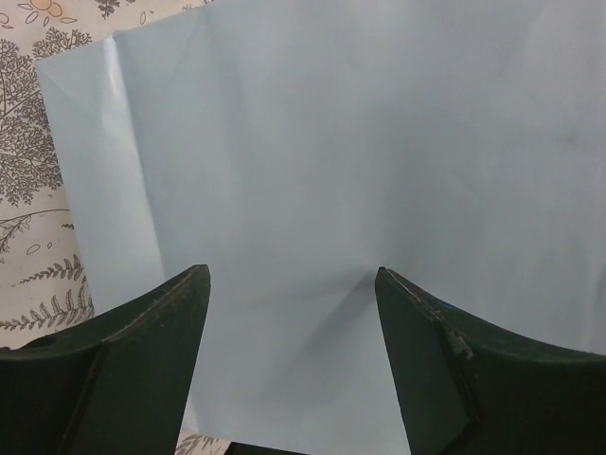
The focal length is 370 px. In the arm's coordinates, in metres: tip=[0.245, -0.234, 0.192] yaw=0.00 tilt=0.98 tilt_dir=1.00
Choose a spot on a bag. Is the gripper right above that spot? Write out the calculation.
Bag: pixel (331, 171)
Spot straight below the gripper: (257, 266)
Gap right in the picture ≈ 0.019 m
Gap up in the picture ≈ 0.042 m
Picture right, in the arm's axes = (cos(yaw), sin(yaw)) = (cos(0.00), sin(0.00)) = (1.000, 0.000)
Picture up, in the arm's axes = (-sin(yaw), cos(yaw)) = (0.000, 1.000)
Move = gap right × picture right + gap up × picture up = 0.019 × (1.000, 0.000) + 0.042 × (0.000, 1.000) = (0.019, 0.042) m
New position = tip + move = (0.245, -0.234) + (0.019, 0.042) = (0.264, -0.192) m
Distance to move = √(0.019² + 0.042²) = 0.046 m
Lined up (within 0.02 m)? 0.046 ≥ 0.02, so no
